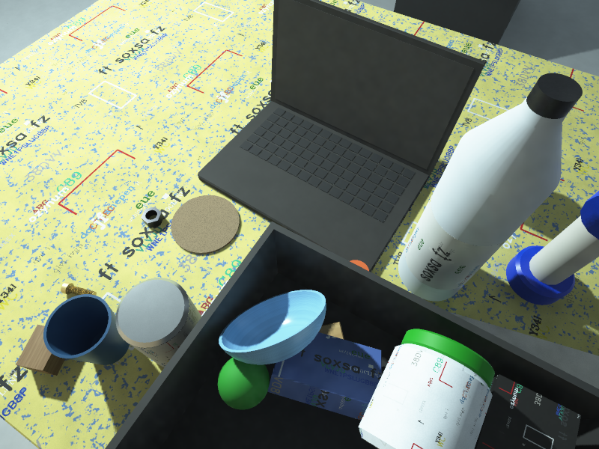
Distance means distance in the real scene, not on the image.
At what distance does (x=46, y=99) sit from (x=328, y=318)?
0.646 m

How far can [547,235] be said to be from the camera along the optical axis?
0.572 metres

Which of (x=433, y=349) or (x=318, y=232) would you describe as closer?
(x=433, y=349)

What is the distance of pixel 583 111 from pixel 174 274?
75.9cm

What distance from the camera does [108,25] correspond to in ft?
2.732

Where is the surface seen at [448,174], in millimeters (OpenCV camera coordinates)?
(139, -46, 362)

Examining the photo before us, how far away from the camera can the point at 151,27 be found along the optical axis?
830 millimetres

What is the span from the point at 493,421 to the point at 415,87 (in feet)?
1.333

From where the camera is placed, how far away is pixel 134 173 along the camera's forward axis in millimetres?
625

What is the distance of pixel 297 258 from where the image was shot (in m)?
0.460

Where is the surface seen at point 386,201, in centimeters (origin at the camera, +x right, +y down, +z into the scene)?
(13.1, -3.4, 58.6)

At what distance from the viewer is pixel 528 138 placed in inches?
11.59

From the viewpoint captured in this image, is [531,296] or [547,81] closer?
[547,81]

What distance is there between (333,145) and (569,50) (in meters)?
2.429

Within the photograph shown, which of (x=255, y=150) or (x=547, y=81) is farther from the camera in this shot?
(x=255, y=150)

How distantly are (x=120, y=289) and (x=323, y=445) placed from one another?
324 mm

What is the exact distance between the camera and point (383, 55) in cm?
52.7

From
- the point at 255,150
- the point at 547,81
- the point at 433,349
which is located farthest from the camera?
the point at 255,150

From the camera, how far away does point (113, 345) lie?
436 millimetres

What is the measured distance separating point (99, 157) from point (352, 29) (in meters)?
0.445

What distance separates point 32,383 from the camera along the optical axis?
461mm

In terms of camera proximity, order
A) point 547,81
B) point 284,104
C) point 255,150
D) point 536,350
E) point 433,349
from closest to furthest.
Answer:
point 547,81
point 433,349
point 536,350
point 255,150
point 284,104

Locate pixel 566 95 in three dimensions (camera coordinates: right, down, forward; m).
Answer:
(0.185, -0.089, 0.270)
